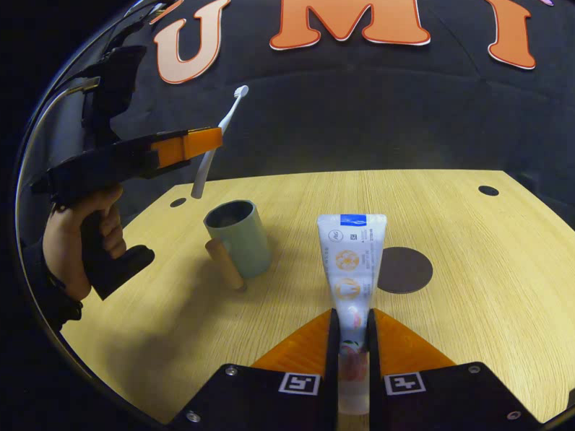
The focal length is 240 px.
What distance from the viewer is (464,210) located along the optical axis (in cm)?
32.3

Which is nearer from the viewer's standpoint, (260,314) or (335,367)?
(335,367)

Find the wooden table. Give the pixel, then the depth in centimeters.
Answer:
[521,266], 18.1 centimeters

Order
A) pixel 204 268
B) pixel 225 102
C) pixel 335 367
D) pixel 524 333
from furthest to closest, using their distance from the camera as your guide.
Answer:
1. pixel 225 102
2. pixel 204 268
3. pixel 524 333
4. pixel 335 367

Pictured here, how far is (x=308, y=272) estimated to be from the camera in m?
0.285

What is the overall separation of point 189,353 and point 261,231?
7.70 inches

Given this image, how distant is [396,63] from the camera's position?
1.151ft

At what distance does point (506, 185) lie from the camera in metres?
0.362

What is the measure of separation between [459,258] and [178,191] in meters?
0.726

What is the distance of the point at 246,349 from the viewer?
0.663ft

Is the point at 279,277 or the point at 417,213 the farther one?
the point at 417,213

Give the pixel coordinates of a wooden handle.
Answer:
(223, 263)

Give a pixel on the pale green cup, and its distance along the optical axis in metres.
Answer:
(240, 237), 0.262 metres

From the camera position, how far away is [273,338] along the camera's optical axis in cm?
20.9

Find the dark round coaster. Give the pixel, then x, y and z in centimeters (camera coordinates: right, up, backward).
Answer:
[404,269], at (14.0, -7.7, -24.9)

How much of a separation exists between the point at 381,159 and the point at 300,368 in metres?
0.554

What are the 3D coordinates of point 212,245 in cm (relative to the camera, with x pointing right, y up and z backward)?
(-8.0, -3.4, -23.0)

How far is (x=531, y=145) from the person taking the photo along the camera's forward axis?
323mm

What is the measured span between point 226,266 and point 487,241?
0.360 m

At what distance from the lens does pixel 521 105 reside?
273mm

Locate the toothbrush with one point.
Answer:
(228, 116)

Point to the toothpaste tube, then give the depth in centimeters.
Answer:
[349, 263], 12.7 centimeters

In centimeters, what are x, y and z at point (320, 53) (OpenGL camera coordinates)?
(4.0, 40.1, -38.8)
